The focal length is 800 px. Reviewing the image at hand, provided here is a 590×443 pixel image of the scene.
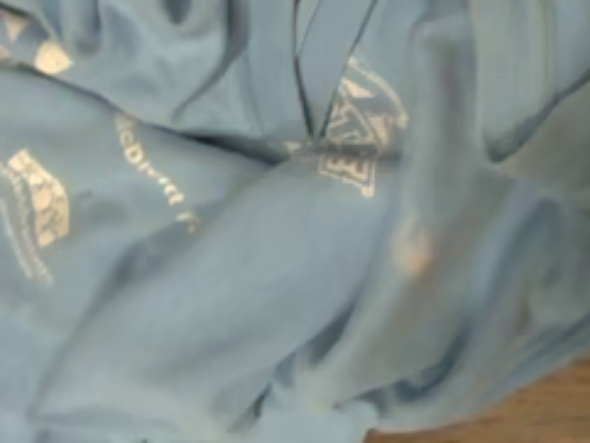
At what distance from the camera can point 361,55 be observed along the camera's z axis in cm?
26.1

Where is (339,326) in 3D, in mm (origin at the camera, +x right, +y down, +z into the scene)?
(16, 36, 271)

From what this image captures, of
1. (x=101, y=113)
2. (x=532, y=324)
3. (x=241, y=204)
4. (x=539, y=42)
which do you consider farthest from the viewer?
(x=101, y=113)

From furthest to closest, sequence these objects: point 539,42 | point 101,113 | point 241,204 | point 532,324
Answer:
point 101,113
point 241,204
point 532,324
point 539,42

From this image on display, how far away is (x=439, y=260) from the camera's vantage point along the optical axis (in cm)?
24.9

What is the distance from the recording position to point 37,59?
313 mm

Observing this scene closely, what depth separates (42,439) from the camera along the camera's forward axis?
0.368 m

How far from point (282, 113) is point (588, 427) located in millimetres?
152

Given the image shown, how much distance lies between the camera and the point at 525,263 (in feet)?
0.827

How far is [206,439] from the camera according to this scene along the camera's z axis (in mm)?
321

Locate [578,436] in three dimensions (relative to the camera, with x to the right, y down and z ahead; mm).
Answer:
(99, 75, 267)

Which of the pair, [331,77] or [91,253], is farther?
[91,253]

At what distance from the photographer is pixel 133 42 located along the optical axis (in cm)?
29.4

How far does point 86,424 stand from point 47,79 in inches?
5.66

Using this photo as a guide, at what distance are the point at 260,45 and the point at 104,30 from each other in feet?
0.206

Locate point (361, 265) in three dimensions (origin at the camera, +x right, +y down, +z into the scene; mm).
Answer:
(23, 14, 260)

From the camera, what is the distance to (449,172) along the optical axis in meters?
0.252

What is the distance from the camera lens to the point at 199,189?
29.8cm

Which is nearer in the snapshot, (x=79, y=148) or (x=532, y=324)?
(x=532, y=324)

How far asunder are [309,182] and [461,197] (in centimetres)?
5.0

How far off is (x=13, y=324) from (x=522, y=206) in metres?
0.227

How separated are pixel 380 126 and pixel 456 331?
0.074m

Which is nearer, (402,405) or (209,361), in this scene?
(402,405)
